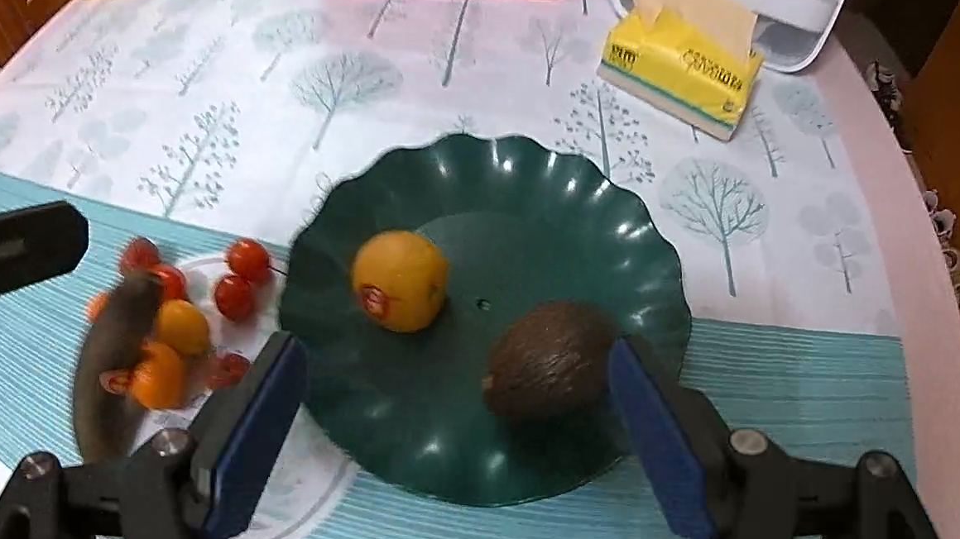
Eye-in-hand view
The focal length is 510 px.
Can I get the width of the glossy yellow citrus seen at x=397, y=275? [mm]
53 mm
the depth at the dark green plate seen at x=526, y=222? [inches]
13 in
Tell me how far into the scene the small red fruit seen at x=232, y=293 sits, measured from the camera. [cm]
28 cm
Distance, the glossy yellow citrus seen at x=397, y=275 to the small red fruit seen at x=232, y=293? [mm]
110 mm
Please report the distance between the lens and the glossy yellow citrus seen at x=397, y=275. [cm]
26 cm
